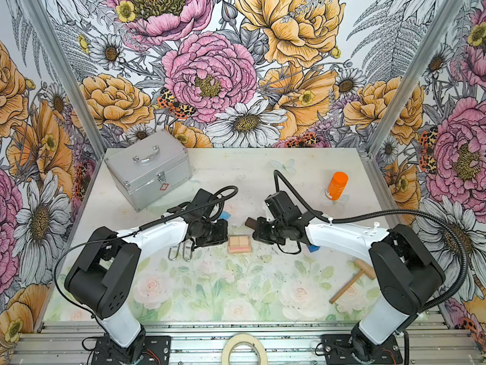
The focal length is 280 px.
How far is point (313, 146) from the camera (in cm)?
127.0
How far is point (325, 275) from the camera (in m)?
0.892
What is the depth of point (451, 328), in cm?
84.5
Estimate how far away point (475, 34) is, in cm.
76.7
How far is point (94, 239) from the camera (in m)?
0.492
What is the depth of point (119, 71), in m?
0.982
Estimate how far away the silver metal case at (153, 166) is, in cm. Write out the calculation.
Actual span ≈ 21.5 cm
Edges: (137, 141), (169, 192)
Span in the image = √((169 − 137)² + (192 − 141)²) = 60 px
Distance from the camera = focal length × actual span ÷ span in the image = 280 × 21.5 ÷ 60 = 100.3 cm
